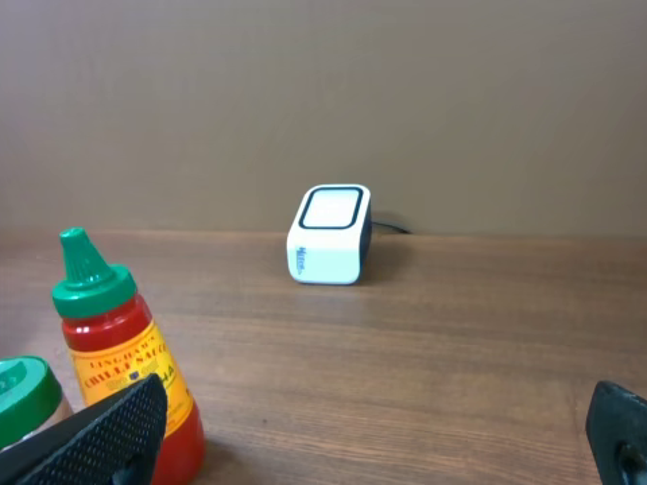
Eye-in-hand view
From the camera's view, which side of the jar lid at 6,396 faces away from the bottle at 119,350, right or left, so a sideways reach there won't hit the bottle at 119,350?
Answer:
left
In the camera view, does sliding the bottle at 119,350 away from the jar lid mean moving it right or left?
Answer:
right
